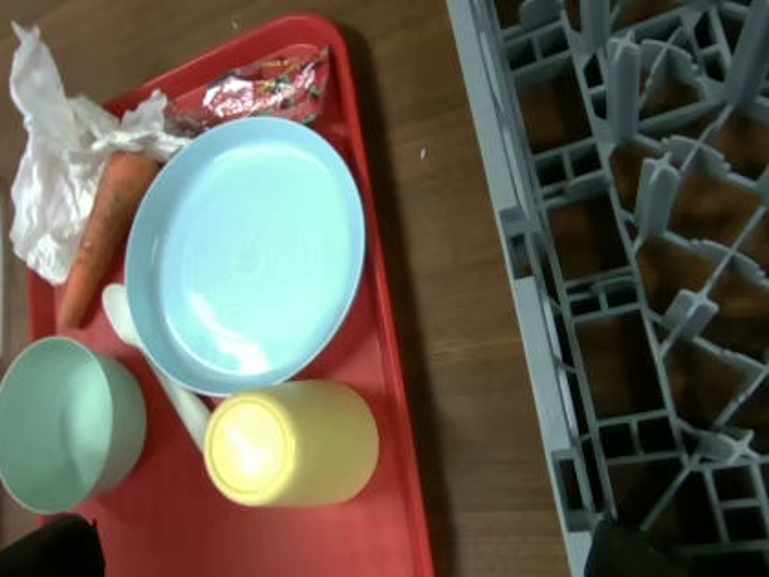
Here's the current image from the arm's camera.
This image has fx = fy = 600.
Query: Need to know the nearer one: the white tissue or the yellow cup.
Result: the yellow cup
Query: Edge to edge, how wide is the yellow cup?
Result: 2.4 inches
